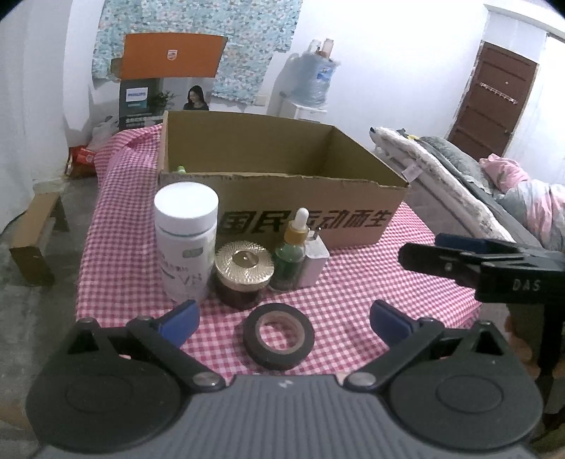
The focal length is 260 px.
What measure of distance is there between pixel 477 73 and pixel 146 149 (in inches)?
138.11

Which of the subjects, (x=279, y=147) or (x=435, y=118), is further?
(x=435, y=118)

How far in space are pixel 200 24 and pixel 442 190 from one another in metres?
1.744

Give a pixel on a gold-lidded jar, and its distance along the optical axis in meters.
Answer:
[244, 275], 0.235 meters

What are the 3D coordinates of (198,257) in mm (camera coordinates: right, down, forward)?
(-69, 13, 207)

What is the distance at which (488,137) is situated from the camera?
83.82 inches

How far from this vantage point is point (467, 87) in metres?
2.177

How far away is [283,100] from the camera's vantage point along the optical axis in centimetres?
179.3

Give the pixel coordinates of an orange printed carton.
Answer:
[170, 67]

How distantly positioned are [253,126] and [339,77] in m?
1.850

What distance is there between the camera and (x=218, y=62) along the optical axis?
979 mm

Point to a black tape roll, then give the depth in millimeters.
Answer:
(278, 335), 244 millimeters

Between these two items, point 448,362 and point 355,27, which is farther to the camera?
point 355,27

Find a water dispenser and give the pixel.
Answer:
(311, 88)

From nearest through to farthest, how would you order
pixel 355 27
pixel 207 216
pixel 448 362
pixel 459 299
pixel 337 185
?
pixel 448 362 < pixel 207 216 < pixel 337 185 < pixel 459 299 < pixel 355 27

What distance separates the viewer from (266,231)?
28.9 cm

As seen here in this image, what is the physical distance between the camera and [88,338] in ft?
0.239

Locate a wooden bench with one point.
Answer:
[32, 230]

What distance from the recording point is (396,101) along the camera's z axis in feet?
6.871

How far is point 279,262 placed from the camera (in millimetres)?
257

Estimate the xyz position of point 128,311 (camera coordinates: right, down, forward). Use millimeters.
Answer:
(-150, 68, 218)

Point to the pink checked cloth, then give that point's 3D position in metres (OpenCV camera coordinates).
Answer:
[353,293], at (0.084, 0.063, 0.309)

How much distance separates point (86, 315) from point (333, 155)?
462mm
